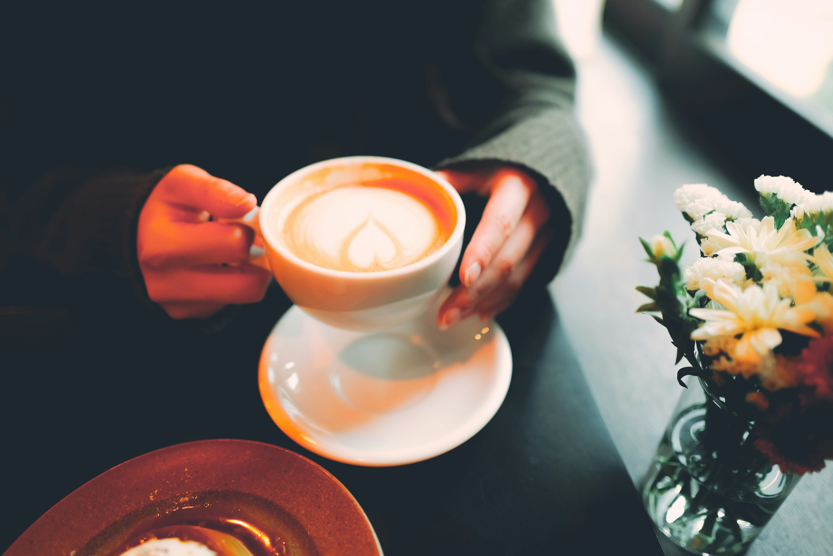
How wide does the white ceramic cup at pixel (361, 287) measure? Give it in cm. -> 9.8 cm
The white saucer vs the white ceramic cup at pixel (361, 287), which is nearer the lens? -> The white ceramic cup
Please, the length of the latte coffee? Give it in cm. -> 10.1 cm
